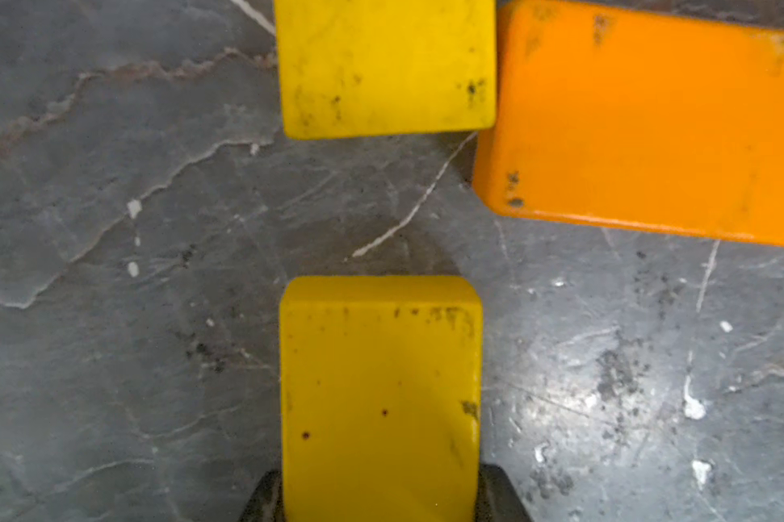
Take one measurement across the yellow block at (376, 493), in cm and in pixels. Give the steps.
True size ≈ 2.6 cm
Edge pixels: (283, 493), (475, 493)
Size in the image = 475 − 283 = 192 px
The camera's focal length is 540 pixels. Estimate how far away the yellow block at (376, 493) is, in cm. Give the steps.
Depth = focal length × true size / size in the image = 540 × 2.6 / 192 = 7.3 cm
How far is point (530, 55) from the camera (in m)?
0.07
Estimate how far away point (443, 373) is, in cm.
7.3
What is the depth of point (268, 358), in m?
0.09
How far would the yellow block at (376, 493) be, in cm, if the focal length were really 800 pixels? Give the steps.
Depth = focal length × true size / size in the image = 800 × 2.6 / 192 = 10.8 cm
